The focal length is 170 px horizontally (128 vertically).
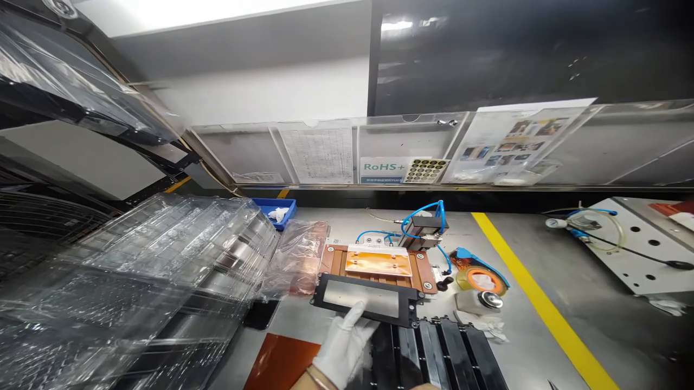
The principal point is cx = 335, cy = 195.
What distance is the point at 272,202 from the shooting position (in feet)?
2.598

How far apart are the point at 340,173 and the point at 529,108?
491 millimetres

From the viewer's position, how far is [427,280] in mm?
440

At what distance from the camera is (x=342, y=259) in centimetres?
51.1

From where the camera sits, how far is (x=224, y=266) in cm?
40.0

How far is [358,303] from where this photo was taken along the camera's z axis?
0.338 meters

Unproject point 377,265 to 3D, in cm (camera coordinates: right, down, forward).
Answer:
(11.2, 24.7, 45.6)

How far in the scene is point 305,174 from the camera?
63.2cm

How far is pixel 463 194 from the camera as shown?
5.441ft

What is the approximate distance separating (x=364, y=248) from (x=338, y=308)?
7.96 inches

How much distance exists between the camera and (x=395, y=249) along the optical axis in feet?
1.634

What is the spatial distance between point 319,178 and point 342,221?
0.266 metres

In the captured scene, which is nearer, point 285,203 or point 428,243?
point 428,243

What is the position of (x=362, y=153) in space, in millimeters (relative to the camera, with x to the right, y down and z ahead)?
(85, -176, 534)

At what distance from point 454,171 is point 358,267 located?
477mm

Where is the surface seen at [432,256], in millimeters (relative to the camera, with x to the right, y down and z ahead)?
(306, 254, 538)

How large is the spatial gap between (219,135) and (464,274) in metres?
0.927

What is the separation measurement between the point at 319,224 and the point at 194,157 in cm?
52.6

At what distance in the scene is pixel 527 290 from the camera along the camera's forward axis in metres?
0.490
